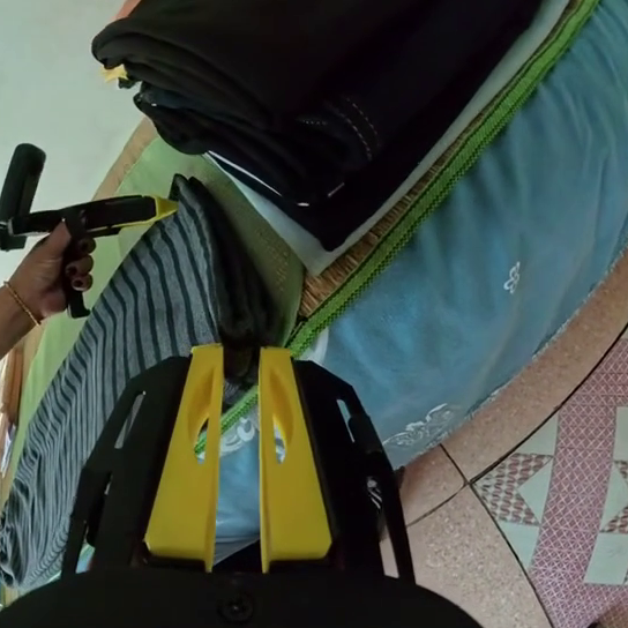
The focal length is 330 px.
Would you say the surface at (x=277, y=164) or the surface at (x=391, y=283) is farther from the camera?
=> surface at (x=391, y=283)
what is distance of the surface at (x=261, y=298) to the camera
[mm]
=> 283
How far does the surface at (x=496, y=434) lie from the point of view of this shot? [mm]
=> 713
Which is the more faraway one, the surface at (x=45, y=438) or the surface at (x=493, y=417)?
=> surface at (x=493, y=417)
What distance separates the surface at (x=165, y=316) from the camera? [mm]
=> 361
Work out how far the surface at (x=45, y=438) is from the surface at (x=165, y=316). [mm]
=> 561
